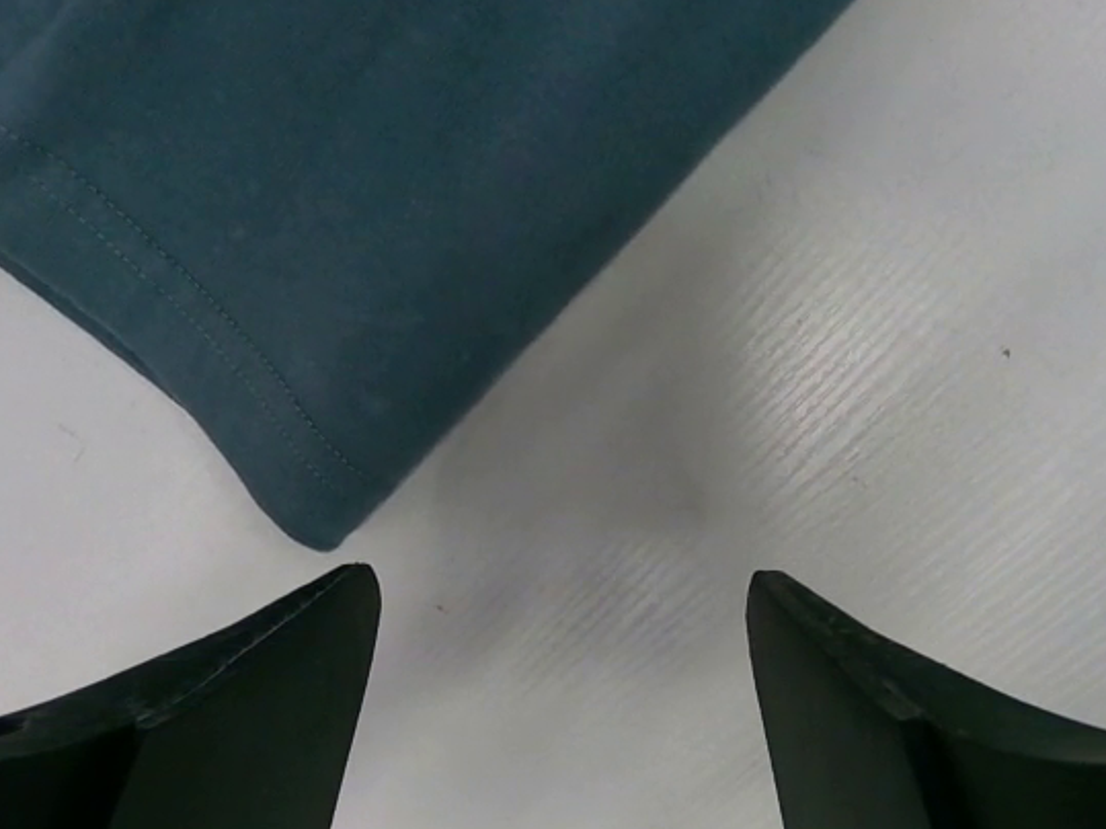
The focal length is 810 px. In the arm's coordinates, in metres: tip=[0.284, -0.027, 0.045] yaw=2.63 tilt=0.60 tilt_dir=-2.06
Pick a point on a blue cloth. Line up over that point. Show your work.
Blue cloth: at (323, 204)
Where the gripper would land: (569, 531)
Gap right in the image ≈ -0.047 m
Gap up in the image ≈ 0.069 m
Image right, in the arm's axes = (cos(yaw), sin(yaw)) = (cos(2.63), sin(2.63)) = (-0.872, 0.490)
Image up, in the arm's axes = (-sin(yaw), cos(yaw)) = (-0.490, -0.872)
Move = gap right × image right + gap up × image up = -0.047 × (-0.872, 0.490) + 0.069 × (-0.490, -0.872) = (0.007, -0.083) m
Target = tip + move = (0.284, -0.027) + (0.007, -0.083) = (0.291, -0.110) m
Length of the move = √(0.007² + (-0.083)²) = 0.083 m
Lined up before moving (within 0.02 m)? 0.083 ≥ 0.02, so no
